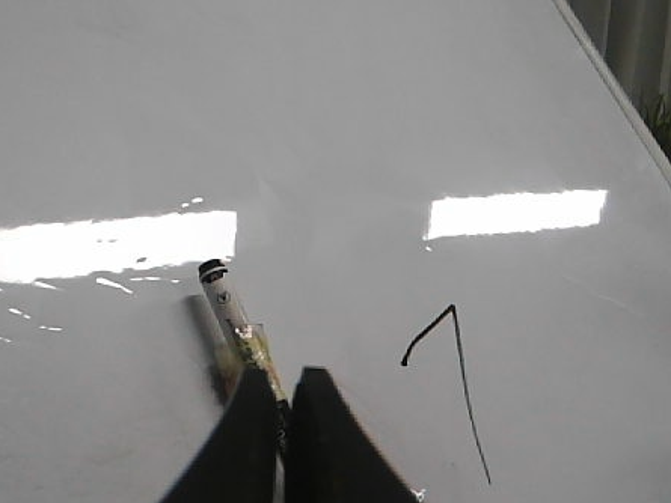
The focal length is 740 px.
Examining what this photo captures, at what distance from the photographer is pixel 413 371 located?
16.81 inches

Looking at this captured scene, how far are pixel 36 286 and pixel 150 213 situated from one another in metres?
0.07

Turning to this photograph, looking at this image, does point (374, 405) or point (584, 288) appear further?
point (584, 288)

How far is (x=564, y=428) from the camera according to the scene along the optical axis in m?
0.46

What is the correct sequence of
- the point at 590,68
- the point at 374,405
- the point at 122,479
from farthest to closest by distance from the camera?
the point at 590,68, the point at 374,405, the point at 122,479

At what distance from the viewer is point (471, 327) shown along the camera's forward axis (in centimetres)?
46.5

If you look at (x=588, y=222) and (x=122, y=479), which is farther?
(x=588, y=222)

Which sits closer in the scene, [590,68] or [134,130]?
[134,130]

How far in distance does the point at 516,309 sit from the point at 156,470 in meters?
0.26

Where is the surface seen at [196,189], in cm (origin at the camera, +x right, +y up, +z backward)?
(-7.8, 3.5, -41.2)

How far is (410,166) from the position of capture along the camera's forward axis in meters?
0.51

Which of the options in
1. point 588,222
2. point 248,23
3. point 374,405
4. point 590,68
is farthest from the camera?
point 590,68

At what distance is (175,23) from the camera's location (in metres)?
0.47

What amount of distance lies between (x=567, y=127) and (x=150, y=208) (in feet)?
1.28

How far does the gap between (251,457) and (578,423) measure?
16.61 inches

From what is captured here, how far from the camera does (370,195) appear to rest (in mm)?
477

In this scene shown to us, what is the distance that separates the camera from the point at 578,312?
522 mm

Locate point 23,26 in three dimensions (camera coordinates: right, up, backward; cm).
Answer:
(-17.5, 12.7, -40.4)

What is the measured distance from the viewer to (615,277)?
1.847ft

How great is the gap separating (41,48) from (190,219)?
0.13 m

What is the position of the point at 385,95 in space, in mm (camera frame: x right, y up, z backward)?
(36, 113, -535)

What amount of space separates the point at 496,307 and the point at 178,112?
0.768ft

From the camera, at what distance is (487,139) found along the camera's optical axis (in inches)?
22.42
